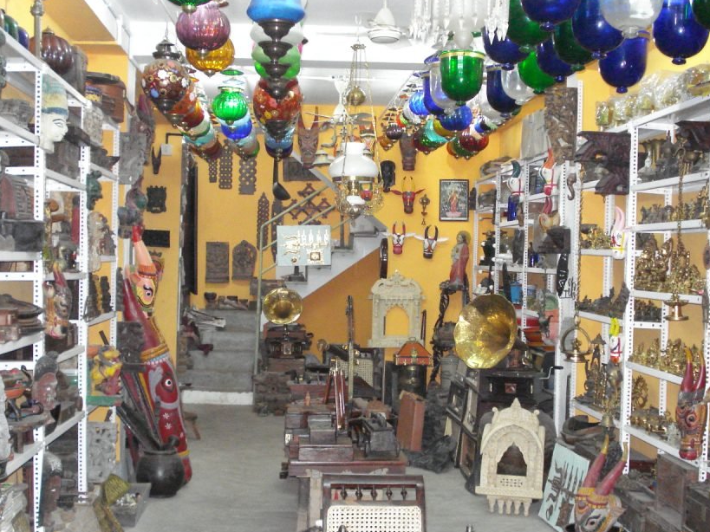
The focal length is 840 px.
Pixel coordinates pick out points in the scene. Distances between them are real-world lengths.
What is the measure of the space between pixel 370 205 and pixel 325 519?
4735 millimetres

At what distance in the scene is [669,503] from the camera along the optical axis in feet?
15.5

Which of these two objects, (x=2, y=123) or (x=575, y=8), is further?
(x=2, y=123)

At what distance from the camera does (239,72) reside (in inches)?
223

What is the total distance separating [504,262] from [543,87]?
4.99m

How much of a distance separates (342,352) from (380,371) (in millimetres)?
2348

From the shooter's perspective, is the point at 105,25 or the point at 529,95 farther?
the point at 105,25

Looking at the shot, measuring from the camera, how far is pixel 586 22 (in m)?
2.77

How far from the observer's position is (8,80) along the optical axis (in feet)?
14.3

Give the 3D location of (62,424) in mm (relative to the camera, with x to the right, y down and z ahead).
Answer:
(-1659, 904, 4746)

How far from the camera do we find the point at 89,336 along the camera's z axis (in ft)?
21.3

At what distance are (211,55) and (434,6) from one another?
8.11 feet

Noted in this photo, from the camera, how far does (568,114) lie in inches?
258

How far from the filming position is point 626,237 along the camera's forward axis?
5.57 meters

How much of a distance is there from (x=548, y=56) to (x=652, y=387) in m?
3.37

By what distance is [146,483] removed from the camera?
624 cm

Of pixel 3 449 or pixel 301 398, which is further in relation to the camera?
pixel 301 398

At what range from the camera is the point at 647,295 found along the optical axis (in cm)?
516

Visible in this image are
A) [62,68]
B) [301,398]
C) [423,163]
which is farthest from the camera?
[423,163]

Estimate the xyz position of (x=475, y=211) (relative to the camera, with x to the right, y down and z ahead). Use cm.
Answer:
(146, -66, 1016)

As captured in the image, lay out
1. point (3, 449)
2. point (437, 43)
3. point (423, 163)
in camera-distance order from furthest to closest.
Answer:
point (423, 163)
point (3, 449)
point (437, 43)

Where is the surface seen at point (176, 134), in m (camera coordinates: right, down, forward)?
(-2.20, -1.62, 10.35)

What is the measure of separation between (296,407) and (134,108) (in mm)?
2770
